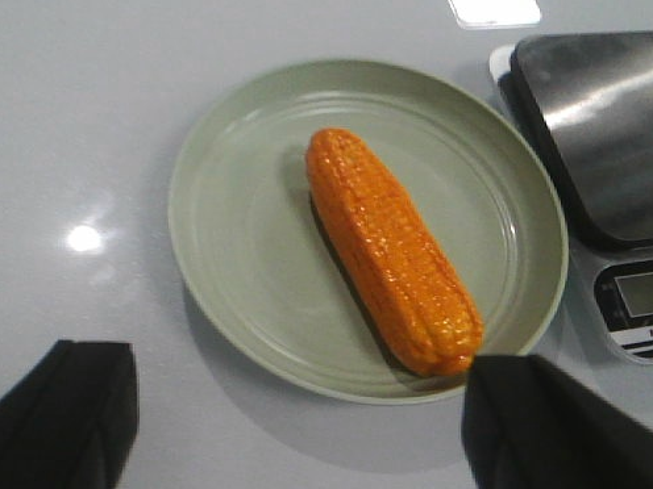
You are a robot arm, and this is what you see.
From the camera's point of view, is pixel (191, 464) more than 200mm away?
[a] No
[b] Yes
[b] Yes
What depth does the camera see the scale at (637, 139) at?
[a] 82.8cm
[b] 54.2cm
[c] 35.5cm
[c] 35.5cm
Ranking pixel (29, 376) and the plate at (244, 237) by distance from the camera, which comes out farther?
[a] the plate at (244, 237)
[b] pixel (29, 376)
[a] the plate at (244, 237)
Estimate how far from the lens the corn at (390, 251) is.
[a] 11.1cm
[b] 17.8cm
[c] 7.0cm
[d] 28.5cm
[d] 28.5cm
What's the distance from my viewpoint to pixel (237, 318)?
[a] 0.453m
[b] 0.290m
[b] 0.290m
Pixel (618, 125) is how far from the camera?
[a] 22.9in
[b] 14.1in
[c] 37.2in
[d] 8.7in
[b] 14.1in
